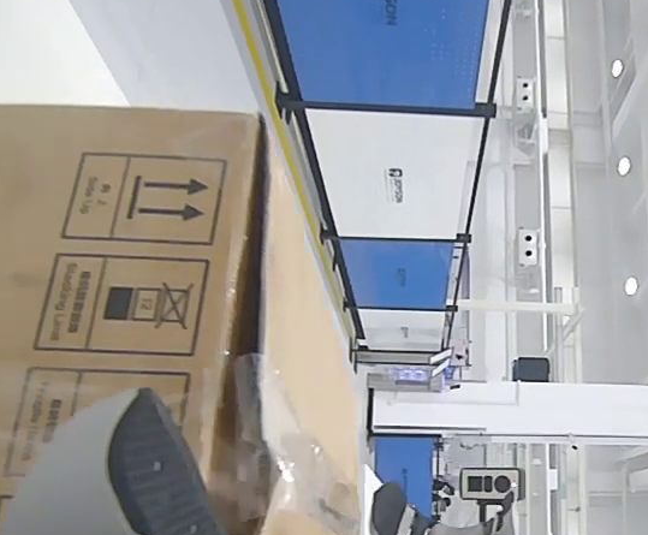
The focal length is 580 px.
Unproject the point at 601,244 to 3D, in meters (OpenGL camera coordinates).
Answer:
(3.561, 0.370, -7.179)

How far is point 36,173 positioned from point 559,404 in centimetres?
647.1

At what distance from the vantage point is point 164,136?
224 mm

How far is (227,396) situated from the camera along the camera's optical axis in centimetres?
18.4

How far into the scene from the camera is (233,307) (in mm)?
193

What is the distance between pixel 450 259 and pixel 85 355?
14.877ft

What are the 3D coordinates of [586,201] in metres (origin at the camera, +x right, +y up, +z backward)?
(3.380, 0.920, -7.359)

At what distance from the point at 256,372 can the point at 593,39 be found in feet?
29.54

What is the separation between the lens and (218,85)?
2.51 m

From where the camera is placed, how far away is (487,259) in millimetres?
6951

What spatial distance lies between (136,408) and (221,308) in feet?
0.28

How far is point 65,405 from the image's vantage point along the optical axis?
0.592 feet

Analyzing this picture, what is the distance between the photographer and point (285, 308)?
0.790ft

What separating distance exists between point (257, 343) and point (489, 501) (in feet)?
1.40

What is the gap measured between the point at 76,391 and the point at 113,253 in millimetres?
47

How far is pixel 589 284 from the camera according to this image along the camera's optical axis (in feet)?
23.14

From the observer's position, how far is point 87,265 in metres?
0.20

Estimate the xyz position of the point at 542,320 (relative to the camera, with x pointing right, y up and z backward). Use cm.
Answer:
(275.3, -60.9, -703.1)
